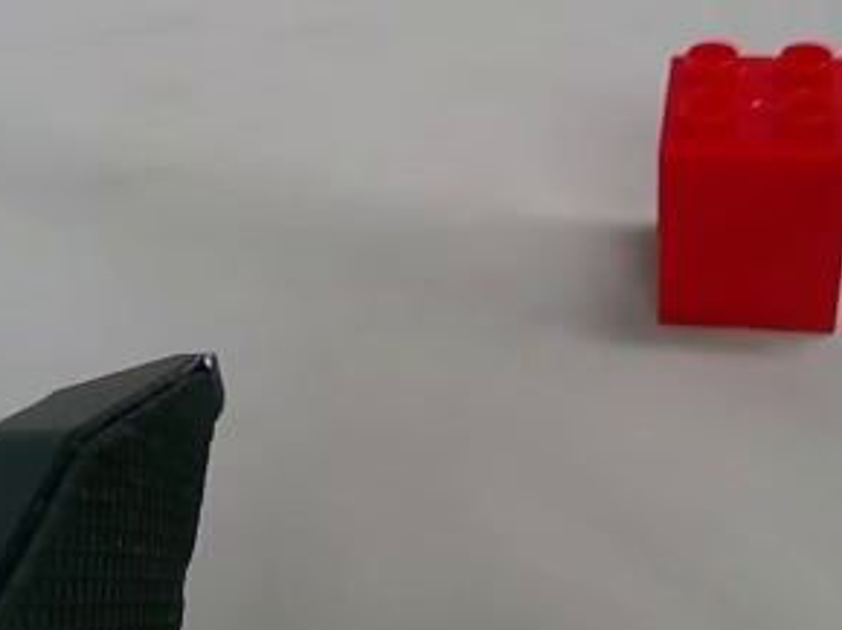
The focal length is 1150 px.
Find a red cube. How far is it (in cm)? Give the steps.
Position in the image: (759, 158)
Endpoints: (757, 59), (757, 326)
Span in the image = 326 − 59 = 267 px
Actual span ≈ 4.8 cm
Distance from the camera = focal length × actual span / span in the image = 1150 × 4.8 / 267 = 20.7 cm
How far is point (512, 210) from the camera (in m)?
0.245
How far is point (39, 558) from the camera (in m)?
0.066
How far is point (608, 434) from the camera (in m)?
0.194
